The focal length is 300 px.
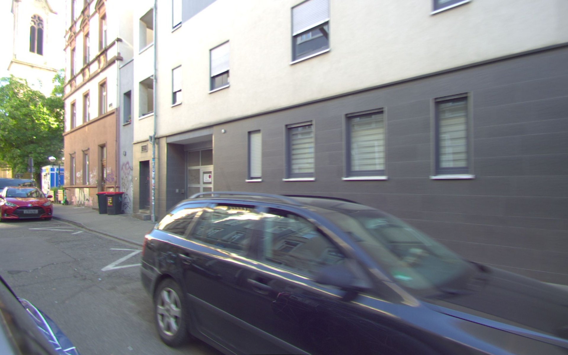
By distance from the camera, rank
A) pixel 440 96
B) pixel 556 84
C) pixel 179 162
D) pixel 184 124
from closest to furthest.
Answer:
pixel 556 84
pixel 440 96
pixel 184 124
pixel 179 162

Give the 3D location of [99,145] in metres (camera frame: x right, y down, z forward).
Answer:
(-10.21, -1.68, 16.72)

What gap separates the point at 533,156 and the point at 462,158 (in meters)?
0.94

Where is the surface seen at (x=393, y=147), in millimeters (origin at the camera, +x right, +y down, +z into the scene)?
(2171, -548, 5655)

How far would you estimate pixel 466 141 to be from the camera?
200 inches

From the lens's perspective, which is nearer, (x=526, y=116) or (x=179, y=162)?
(x=526, y=116)

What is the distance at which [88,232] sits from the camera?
10.2m

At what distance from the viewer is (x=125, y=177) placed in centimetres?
1434

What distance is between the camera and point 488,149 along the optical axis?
4.62 metres

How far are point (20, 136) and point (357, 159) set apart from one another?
111 feet

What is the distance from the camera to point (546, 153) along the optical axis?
4194 mm

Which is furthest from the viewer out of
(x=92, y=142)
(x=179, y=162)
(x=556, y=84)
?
(x=92, y=142)

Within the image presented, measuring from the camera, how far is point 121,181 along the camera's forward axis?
14.8m

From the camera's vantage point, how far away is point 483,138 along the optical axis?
4678 mm

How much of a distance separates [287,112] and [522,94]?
15.1 ft

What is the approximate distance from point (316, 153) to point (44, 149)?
33.4 meters

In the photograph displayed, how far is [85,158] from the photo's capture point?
18909mm

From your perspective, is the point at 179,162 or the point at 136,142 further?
the point at 136,142

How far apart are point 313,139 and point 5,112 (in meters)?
33.0

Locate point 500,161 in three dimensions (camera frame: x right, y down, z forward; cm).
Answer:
(340, -23, 453)

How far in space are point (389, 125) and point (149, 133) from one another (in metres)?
10.2

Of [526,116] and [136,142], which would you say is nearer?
[526,116]

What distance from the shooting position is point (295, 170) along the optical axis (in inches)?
302
